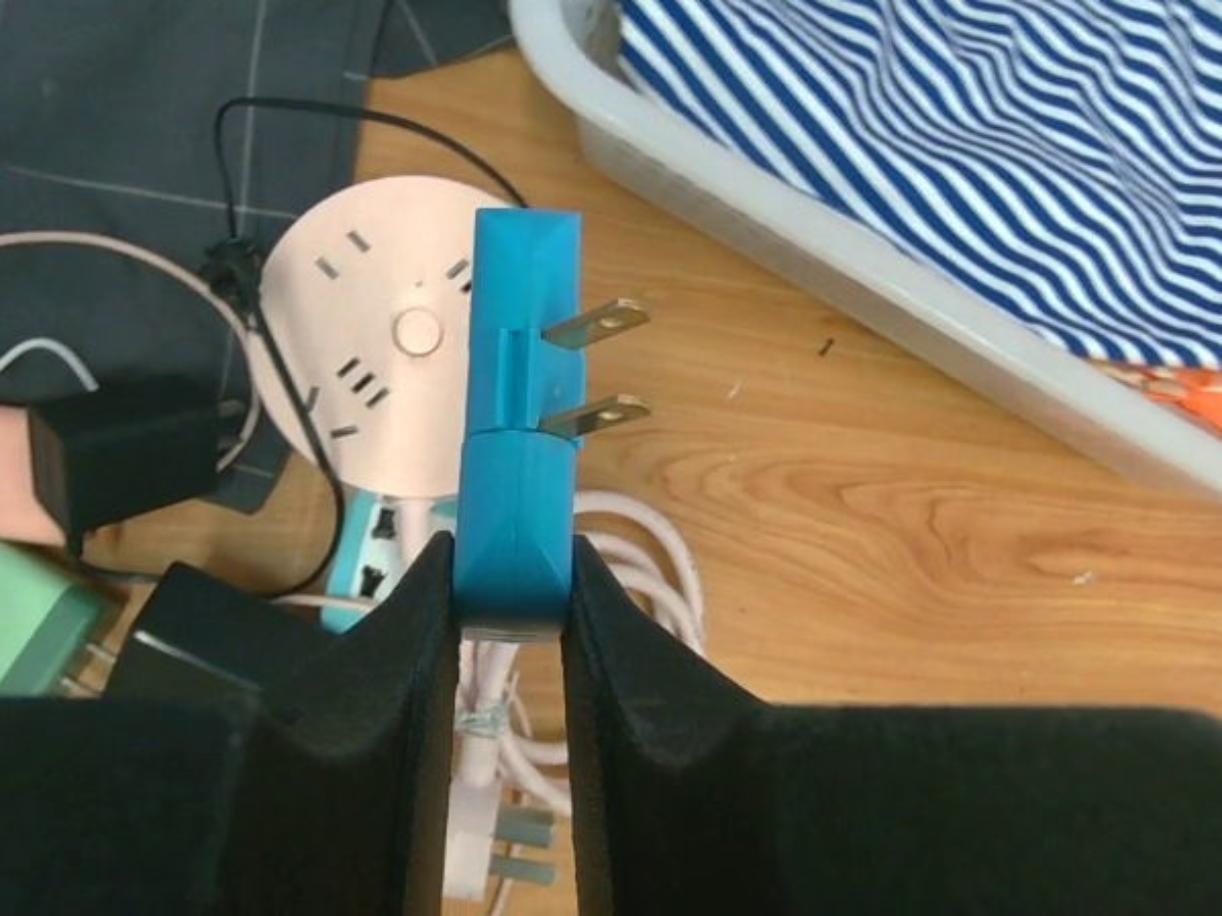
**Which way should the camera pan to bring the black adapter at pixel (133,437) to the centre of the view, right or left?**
Left

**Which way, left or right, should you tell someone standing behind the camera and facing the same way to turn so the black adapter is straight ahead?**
Left

